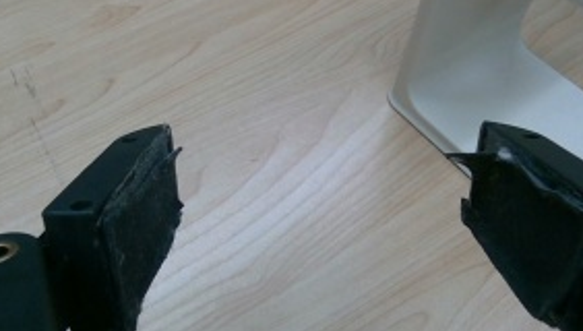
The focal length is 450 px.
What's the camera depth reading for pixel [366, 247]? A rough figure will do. 23 centimeters
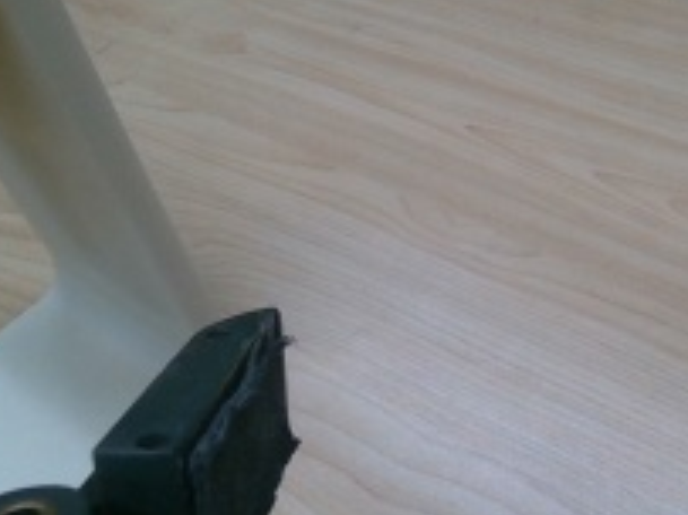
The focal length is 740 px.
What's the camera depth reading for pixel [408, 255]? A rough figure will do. 33 centimeters
